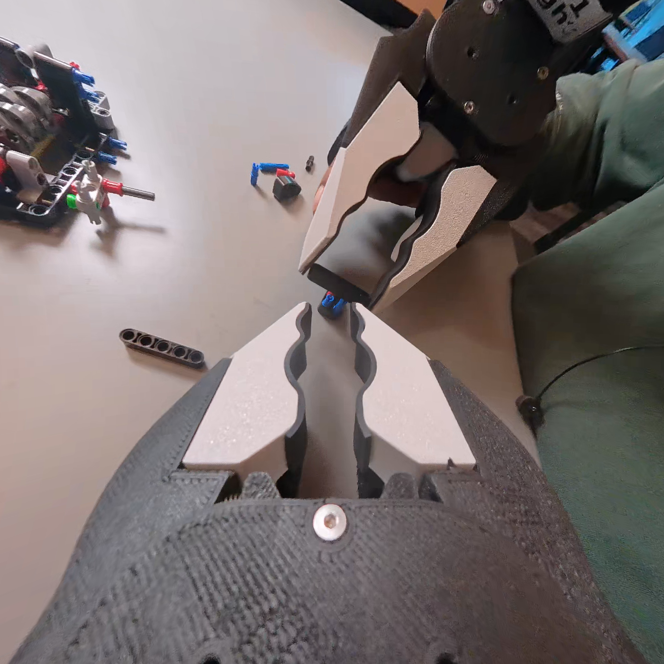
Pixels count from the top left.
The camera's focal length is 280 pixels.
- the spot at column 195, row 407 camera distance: 7.7cm
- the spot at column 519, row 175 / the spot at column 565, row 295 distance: 13.1cm
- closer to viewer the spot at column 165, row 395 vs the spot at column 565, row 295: the spot at column 165, row 395
